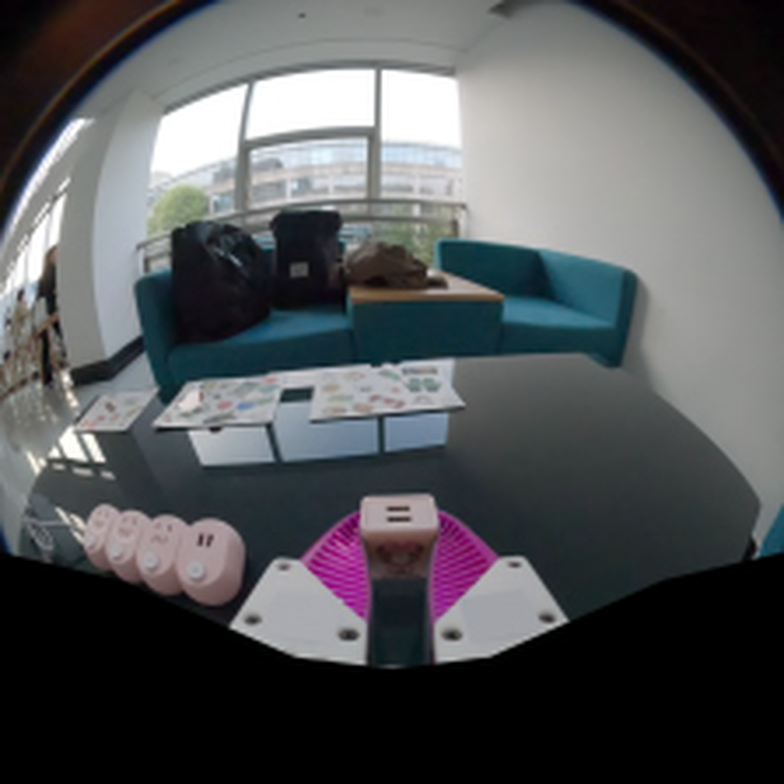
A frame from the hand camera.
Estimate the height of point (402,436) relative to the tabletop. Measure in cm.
It's 0.0 centimeters up.

